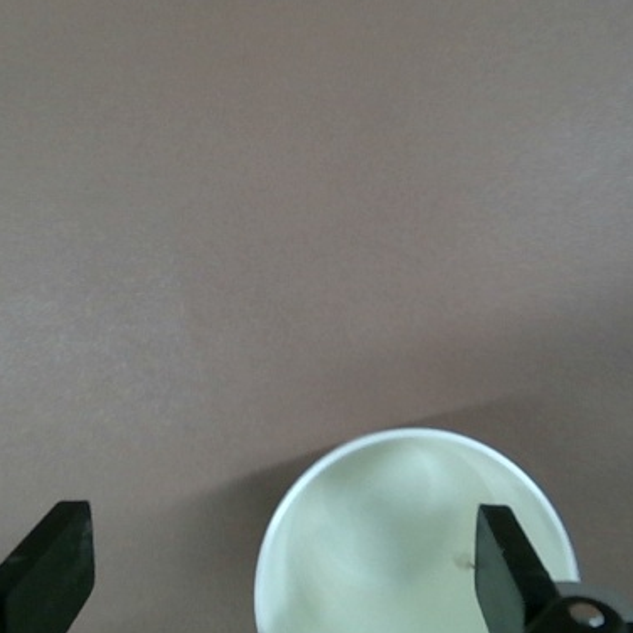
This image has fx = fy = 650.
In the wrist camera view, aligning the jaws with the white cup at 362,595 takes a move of 0.023 m to the right and 0.046 m down.
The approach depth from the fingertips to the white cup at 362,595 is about 0.056 m.
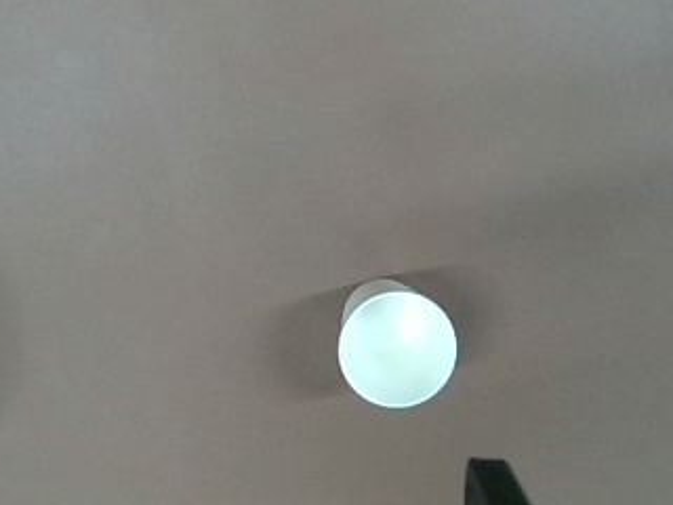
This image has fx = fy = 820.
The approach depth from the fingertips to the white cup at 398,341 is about 0.357 m.
